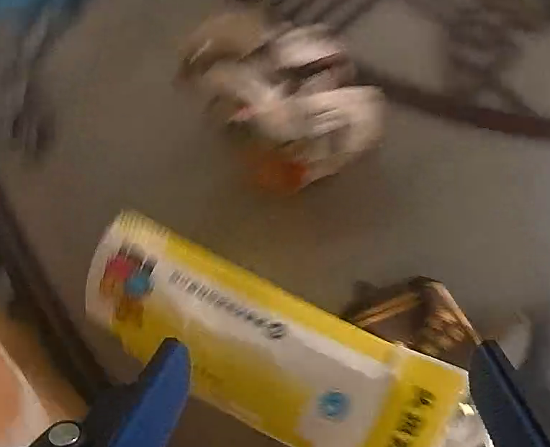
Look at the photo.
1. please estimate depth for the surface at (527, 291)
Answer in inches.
7.0 in
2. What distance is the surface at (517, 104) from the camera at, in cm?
20.0 cm
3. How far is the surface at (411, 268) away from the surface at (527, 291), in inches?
2.2 in
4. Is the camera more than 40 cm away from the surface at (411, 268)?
no
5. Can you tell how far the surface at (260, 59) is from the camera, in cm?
17.0 cm
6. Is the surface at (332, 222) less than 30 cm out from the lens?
yes
